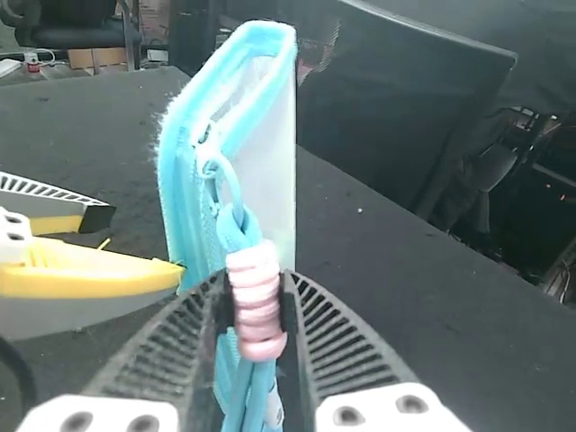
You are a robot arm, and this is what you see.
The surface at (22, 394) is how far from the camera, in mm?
251
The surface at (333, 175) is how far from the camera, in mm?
529
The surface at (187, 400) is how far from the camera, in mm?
79
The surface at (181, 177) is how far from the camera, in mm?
161
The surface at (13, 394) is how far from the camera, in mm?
250
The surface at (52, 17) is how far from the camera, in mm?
1586
